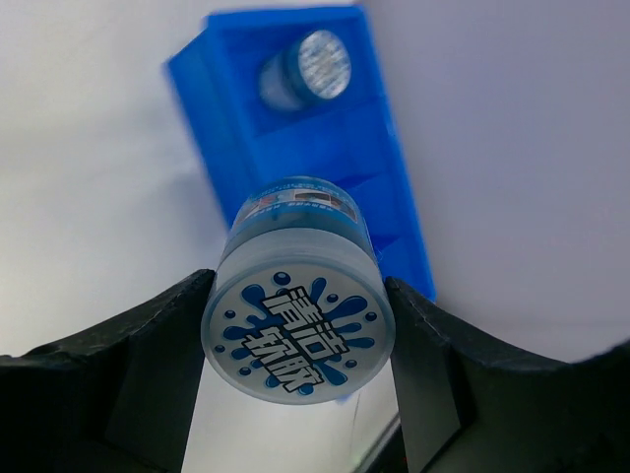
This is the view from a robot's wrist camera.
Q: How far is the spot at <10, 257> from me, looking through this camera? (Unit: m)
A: 0.258 metres
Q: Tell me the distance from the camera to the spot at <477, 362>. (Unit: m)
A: 0.067 metres
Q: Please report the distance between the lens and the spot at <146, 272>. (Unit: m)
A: 0.320 metres
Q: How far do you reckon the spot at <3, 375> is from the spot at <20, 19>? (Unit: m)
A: 0.321 metres
